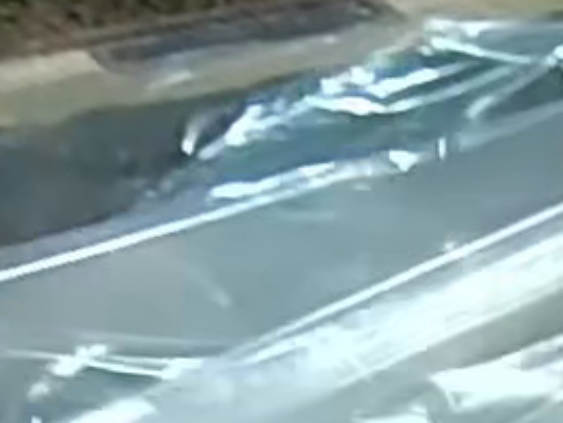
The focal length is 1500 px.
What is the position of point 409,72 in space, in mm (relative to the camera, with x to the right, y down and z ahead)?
(40, -43, 464)

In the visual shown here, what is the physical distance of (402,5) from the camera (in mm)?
499

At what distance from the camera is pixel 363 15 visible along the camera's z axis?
49.3 centimetres

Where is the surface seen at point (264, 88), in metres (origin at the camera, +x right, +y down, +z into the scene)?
(-0.005, -0.038, 0.465)

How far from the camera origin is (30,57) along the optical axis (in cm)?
49.5

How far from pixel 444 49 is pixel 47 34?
0.129 metres

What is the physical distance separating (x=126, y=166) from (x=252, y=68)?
5.5 centimetres

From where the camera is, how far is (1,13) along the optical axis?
487 mm

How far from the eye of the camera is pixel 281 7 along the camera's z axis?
49.6 centimetres

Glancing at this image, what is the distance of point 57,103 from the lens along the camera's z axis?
47.8 centimetres

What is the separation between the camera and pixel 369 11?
1.619 feet

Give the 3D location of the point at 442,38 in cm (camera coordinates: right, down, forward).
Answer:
(5.1, -5.5, 47.1)

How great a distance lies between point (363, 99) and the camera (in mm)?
457

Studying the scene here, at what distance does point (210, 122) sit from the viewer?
17.90 inches
